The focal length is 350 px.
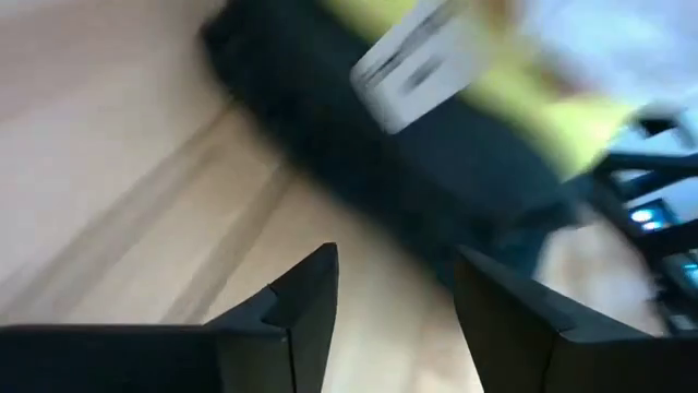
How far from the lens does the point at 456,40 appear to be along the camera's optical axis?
15.0 centimetres

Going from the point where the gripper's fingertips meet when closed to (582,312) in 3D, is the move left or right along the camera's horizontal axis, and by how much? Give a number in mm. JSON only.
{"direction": "right", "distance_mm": 32}

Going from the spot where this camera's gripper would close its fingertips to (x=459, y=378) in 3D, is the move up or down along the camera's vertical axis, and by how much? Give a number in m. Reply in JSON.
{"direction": "down", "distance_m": 0.089}

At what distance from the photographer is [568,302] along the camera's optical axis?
68 mm

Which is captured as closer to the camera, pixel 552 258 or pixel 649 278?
pixel 552 258

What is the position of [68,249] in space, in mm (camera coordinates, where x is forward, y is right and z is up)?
(123, -100, -17)

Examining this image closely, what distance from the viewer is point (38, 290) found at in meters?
0.114

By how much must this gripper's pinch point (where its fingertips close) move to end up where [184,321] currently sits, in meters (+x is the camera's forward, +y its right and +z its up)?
(0.026, -0.075, -0.028)

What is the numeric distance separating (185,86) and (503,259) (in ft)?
0.638

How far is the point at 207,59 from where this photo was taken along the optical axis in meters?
0.194

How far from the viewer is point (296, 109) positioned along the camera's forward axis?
182 mm

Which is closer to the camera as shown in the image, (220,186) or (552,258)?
(220,186)

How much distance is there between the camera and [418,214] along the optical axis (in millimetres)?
186

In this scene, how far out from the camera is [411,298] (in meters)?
0.219

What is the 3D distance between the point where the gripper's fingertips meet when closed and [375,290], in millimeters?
99

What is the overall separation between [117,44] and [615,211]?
25.90 inches

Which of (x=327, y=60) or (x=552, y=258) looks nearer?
(x=327, y=60)

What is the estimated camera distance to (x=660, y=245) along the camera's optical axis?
0.541 meters

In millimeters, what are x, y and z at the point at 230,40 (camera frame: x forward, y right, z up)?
(180, -62, 82)

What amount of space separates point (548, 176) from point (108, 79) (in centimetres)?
21.4

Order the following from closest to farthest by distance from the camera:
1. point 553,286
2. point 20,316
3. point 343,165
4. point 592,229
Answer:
point 20,316, point 343,165, point 553,286, point 592,229

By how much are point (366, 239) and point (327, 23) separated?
120mm

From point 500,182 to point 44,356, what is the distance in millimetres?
173

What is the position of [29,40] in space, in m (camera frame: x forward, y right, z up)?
(0.147, -0.135, 0.067)

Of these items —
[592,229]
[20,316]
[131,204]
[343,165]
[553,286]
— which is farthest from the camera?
[592,229]

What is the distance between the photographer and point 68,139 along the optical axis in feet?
0.457

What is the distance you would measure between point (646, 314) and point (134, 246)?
61.8 cm
